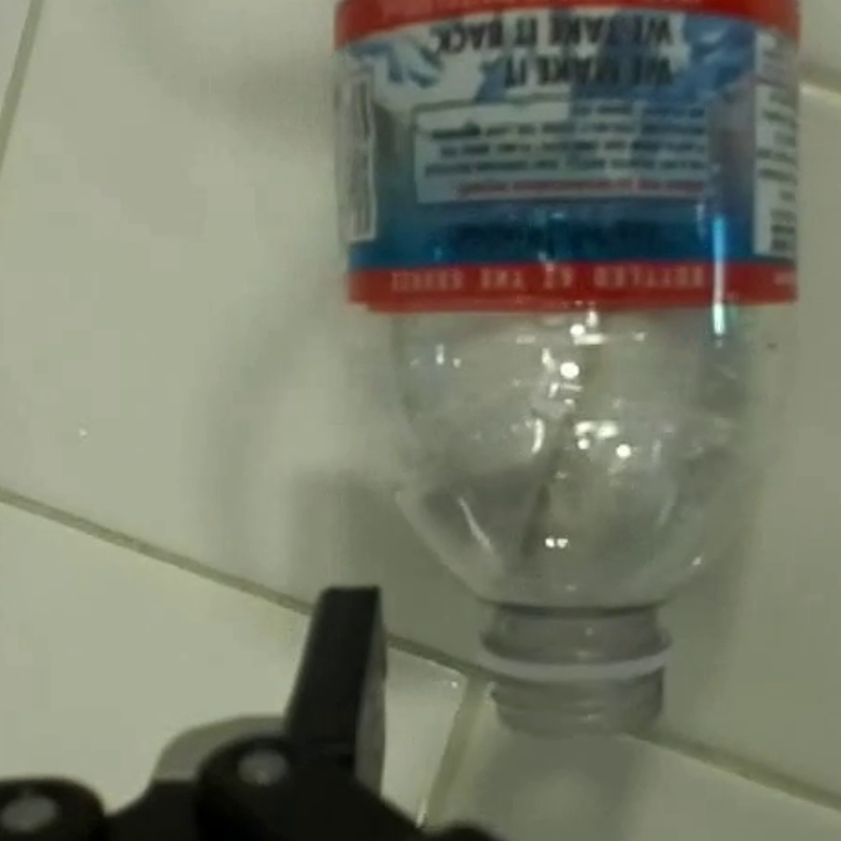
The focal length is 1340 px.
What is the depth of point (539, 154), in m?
0.161
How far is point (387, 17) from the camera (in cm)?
16.8
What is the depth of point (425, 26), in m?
0.164
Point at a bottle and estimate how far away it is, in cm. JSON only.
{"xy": [567, 37], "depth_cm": 15.9}
